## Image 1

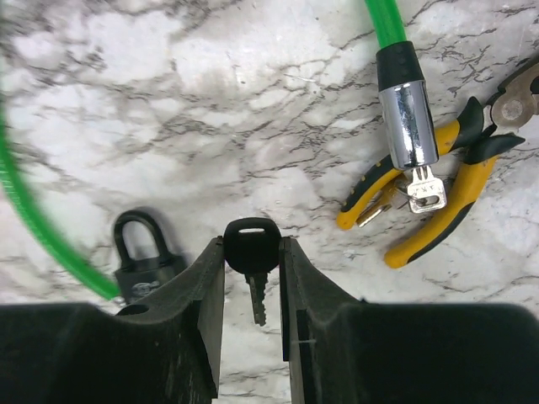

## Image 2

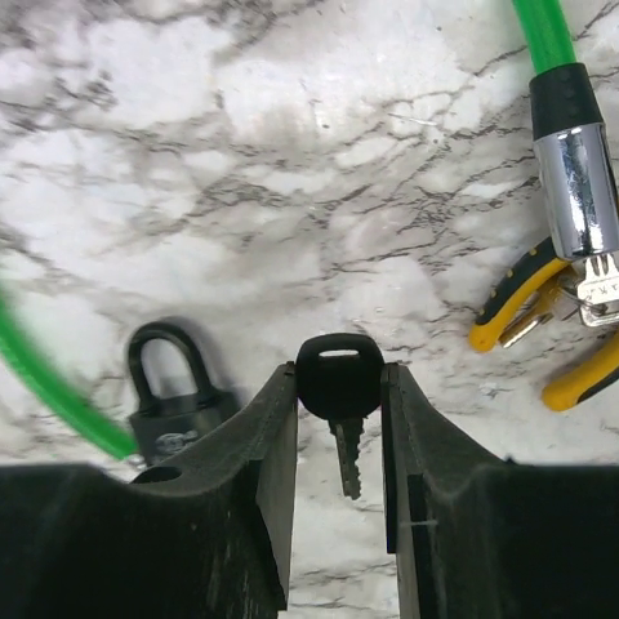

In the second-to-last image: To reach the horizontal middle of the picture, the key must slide left.
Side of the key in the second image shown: right.
